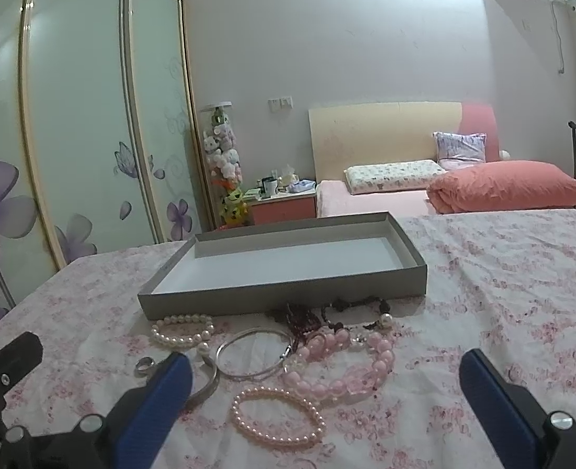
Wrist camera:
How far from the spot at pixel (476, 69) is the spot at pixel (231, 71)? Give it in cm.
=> 193.8 cm
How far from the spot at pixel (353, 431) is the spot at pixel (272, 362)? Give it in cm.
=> 10.0 cm
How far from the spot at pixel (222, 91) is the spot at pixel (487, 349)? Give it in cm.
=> 251.4 cm
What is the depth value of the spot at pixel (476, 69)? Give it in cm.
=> 201.7 cm
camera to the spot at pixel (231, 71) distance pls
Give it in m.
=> 2.255 m
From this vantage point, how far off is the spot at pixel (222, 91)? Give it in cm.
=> 231.0 cm
